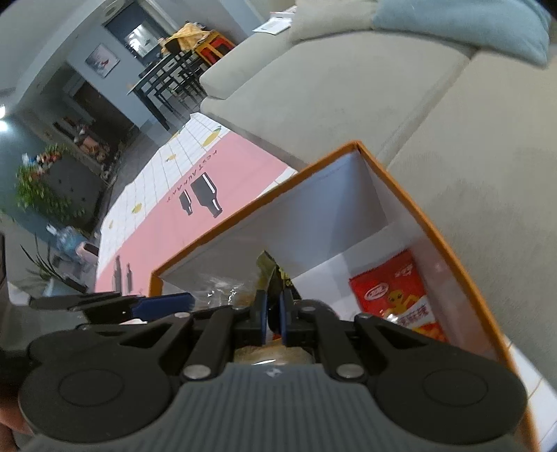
**Question:** What distance is pixel (122, 93) from the camera at?
**Answer:** Close to 363.8 cm.

**Question:** How far does the camera sit from pixel (229, 225)?
**Answer:** Its depth is about 19.5 cm.

**Question:** Quick one: depth of pixel (142, 299)?
**Answer:** That's 18.0 cm.

**Question:** Is pixel (391, 330) nearer the camera than pixel (241, 130), or is it the reverse?
**Answer:** Pixel (391, 330), it seems.

**Question:** How far back from the lens is pixel (93, 81)?
**Answer:** It's roughly 324.8 cm from the lens.

**Question:** What's the camera depth reading for pixel (329, 44)?
**Answer:** It's about 55.3 cm away.

**Question:** Please determine how far apart pixel (391, 330) and pixel (329, 44) are.
**Answer:** About 73.7 cm.

